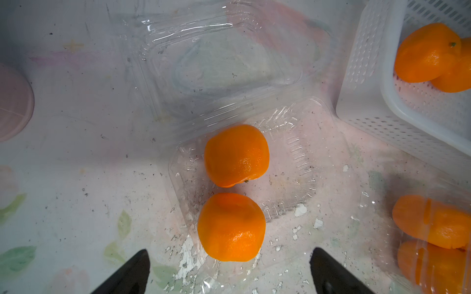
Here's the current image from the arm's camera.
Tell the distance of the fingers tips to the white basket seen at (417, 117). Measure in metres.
Around 0.214 metres to the white basket seen at (417, 117).
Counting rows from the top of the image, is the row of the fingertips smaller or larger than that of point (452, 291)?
The row number is smaller for the fingertips.
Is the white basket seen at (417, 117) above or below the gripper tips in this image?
In the image, the white basket seen at (417, 117) is above the gripper tips.
